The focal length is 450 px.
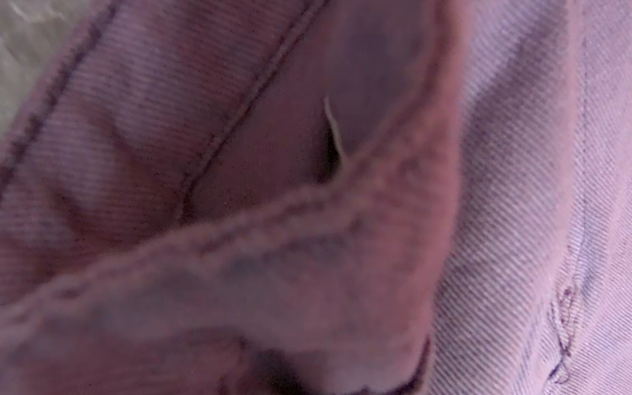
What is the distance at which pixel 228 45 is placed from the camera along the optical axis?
9.2 cm

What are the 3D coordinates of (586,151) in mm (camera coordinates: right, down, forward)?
(84, -13, 146)

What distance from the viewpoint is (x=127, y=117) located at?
0.086 metres

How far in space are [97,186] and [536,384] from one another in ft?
0.532

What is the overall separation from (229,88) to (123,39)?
2.2cm

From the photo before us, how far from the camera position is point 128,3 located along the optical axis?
8.2 centimetres

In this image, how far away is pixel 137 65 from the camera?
85 mm

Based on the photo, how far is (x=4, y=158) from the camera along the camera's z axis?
0.254ft

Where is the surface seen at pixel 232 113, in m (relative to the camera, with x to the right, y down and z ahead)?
(-0.018, -0.016, 0.094)

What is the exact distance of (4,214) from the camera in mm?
79

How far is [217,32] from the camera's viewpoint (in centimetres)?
9.0

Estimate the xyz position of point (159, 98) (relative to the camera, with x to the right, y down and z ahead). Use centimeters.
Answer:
(-3.1, -1.8, 8.8)

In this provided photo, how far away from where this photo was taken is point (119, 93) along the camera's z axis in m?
0.084

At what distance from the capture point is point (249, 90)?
0.311 feet
